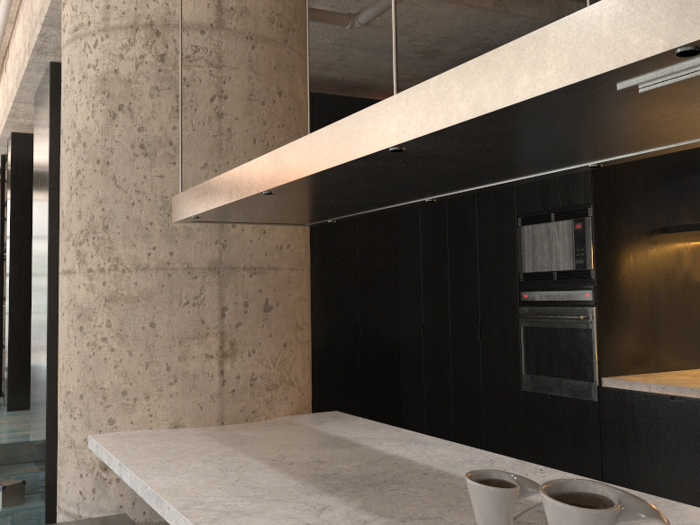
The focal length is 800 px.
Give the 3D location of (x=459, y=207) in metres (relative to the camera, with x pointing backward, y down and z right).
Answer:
(-5.65, -0.39, 0.78)

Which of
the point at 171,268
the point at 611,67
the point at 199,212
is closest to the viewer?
the point at 611,67

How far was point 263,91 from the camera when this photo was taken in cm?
326

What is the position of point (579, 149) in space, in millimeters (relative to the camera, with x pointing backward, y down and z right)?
(-1485, -214, 433)

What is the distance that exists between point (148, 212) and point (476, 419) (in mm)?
3159

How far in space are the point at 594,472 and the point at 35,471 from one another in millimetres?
3632

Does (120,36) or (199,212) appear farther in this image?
(120,36)

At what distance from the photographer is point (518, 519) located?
166 cm

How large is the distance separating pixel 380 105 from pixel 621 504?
0.84 metres

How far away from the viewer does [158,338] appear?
306 cm

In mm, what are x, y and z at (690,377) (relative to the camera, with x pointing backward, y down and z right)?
(-4349, 634, 1873)

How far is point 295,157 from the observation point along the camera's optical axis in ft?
5.97

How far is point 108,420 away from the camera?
3.09 meters

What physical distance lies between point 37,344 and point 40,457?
79 centimetres

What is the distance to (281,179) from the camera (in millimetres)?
1893

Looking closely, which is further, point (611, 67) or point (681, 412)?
point (681, 412)

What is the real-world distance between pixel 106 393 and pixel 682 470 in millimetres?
2753

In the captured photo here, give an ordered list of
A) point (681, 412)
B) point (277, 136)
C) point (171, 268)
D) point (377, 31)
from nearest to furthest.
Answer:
point (171, 268)
point (277, 136)
point (681, 412)
point (377, 31)

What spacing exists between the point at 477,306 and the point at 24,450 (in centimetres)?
335

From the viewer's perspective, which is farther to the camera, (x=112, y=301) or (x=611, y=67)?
(x=112, y=301)

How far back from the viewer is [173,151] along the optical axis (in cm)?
309

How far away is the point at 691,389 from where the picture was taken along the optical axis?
3.91m

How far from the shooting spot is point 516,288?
16.7 ft
